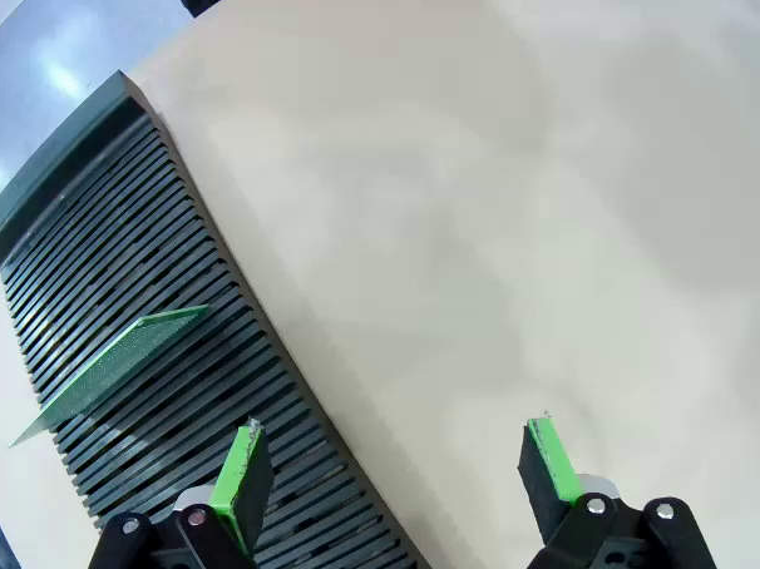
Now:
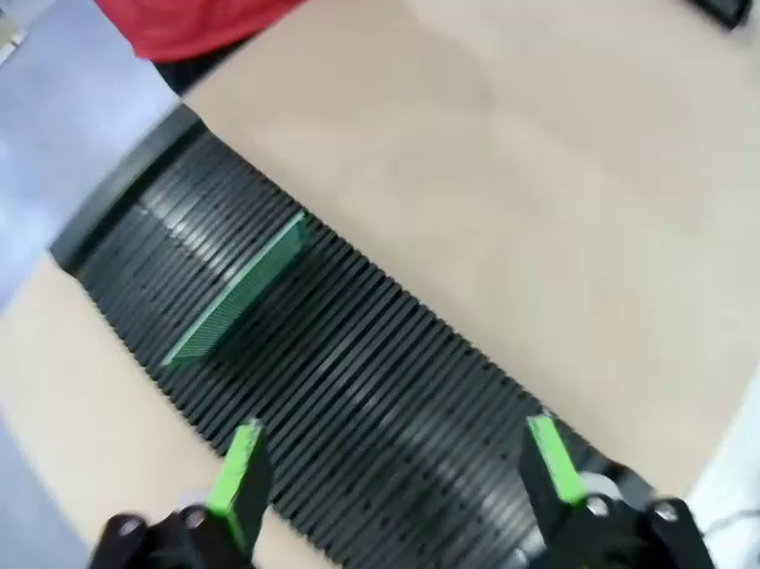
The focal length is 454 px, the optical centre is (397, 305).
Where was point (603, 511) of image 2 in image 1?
on the gripper
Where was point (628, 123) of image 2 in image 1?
[734, 217]
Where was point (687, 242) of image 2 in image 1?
[748, 423]
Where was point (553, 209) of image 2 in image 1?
[575, 336]
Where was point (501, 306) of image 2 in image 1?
[444, 462]
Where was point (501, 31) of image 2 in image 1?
[587, 27]
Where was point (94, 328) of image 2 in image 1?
[12, 326]
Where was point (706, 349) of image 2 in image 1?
out of view
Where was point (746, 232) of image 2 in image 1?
out of view
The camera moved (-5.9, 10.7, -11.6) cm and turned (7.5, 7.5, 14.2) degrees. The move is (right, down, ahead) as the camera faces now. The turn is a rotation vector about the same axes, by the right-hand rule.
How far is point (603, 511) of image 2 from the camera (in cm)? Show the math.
Same point in image 1: it moves with the camera, so can't triangulate
Estimated depth ≈ 8.9 cm
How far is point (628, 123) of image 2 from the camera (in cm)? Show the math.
Same point in image 1: (734, 217)
Lens distortion: too large to triangulate
Estimated depth ≈ 38.1 cm
